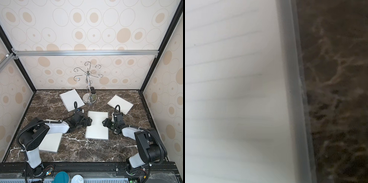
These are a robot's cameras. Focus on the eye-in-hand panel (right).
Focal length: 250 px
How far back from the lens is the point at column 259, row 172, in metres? 0.120 metres
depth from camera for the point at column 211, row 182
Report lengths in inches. 5.3 inches
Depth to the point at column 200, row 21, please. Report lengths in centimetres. 12.7 centimetres
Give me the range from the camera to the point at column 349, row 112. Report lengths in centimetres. 10.1 centimetres
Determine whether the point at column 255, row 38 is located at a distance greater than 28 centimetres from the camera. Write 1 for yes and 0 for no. 0
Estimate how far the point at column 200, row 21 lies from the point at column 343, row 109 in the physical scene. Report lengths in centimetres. 8.2 centimetres
